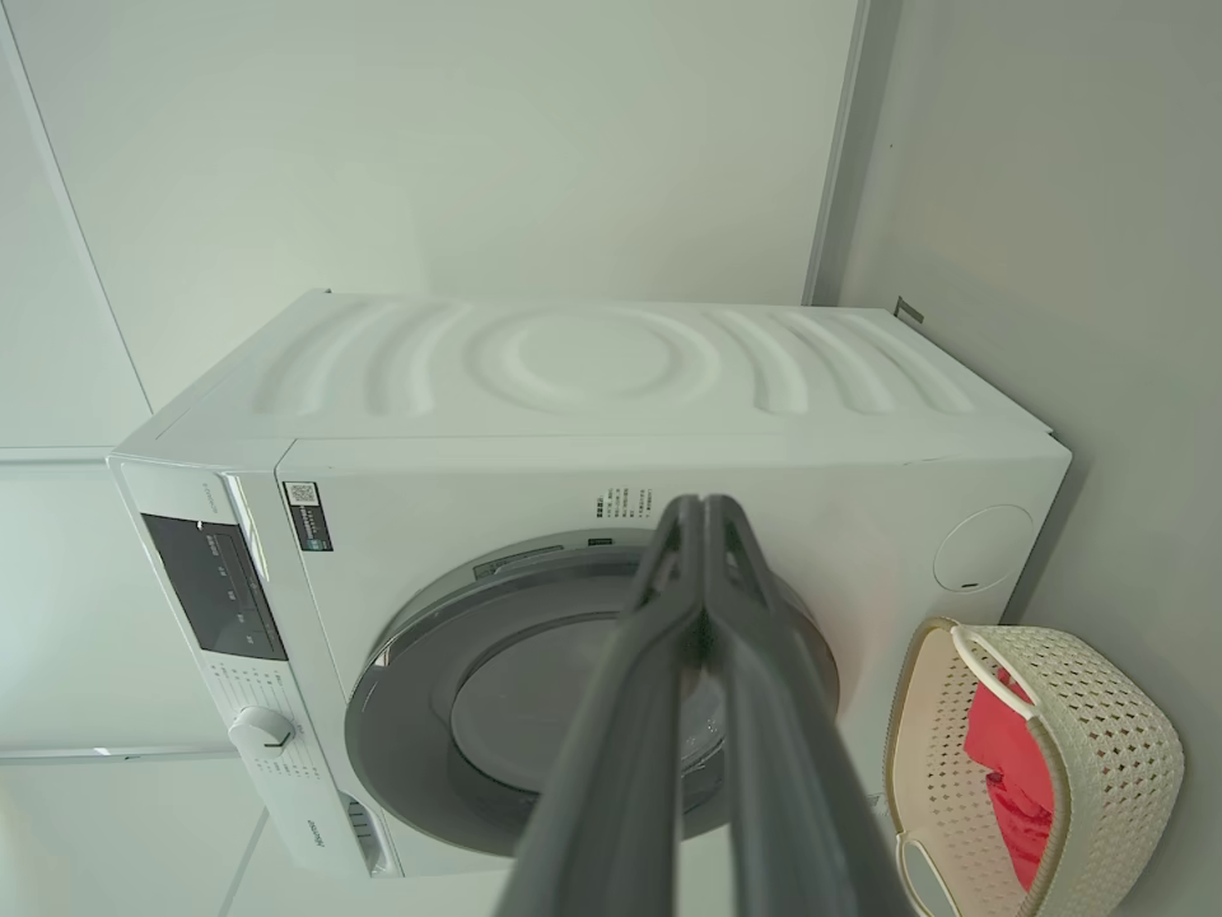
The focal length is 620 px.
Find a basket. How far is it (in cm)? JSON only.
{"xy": [1108, 740], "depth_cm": 41.8}
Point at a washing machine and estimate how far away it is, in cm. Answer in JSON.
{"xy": [401, 482], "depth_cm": 47.4}
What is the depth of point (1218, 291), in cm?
43.5
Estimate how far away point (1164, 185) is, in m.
0.477
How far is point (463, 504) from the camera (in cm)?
48.3
